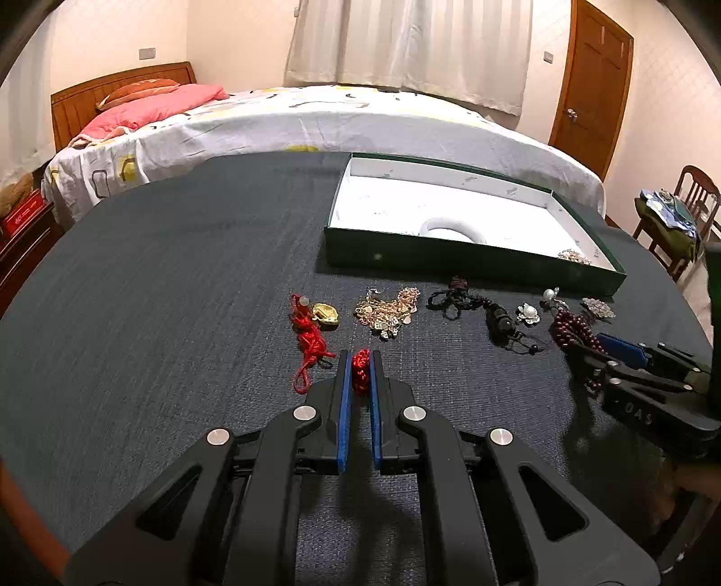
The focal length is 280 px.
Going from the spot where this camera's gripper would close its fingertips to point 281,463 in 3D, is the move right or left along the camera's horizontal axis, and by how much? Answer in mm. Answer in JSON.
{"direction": "left", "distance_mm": 18}

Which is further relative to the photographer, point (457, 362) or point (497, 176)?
point (497, 176)

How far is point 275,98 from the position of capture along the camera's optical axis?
0.863 m

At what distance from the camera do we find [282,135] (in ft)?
1.765

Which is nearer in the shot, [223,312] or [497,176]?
[223,312]

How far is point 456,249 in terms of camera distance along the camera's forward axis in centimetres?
20.4

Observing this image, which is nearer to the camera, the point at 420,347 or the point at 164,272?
the point at 420,347

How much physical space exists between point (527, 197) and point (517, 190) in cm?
2.4

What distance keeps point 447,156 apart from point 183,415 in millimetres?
632

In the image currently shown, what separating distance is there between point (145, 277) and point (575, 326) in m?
0.378

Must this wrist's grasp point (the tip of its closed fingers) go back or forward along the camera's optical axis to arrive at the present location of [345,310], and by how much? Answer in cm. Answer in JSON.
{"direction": "forward", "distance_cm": 6.1}

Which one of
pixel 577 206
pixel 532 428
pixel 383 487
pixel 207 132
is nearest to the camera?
pixel 383 487

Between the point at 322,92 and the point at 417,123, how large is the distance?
2.818ft

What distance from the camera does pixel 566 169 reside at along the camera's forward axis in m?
0.523

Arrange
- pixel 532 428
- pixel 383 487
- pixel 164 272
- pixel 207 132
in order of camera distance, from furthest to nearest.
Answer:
1. pixel 207 132
2. pixel 164 272
3. pixel 532 428
4. pixel 383 487

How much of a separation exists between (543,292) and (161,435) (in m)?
0.316

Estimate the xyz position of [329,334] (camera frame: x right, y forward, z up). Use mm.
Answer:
(-20, 176, -28)

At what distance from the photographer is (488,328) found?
0.615 ft

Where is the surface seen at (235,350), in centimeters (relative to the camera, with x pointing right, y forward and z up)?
(-7.9, 16.0, -3.7)

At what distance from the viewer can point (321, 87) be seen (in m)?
1.393

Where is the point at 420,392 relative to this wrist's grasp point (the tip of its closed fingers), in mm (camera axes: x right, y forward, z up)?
(35, 19, -24)

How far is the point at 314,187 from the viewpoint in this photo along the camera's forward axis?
0.339 meters

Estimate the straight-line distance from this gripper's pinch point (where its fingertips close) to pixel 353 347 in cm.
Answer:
4.0

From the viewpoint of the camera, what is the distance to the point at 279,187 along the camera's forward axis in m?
0.336

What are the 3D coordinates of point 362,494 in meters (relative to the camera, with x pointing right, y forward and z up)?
(0.001, 0.106, -0.097)

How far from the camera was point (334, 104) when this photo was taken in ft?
2.112

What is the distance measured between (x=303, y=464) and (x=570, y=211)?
440 millimetres
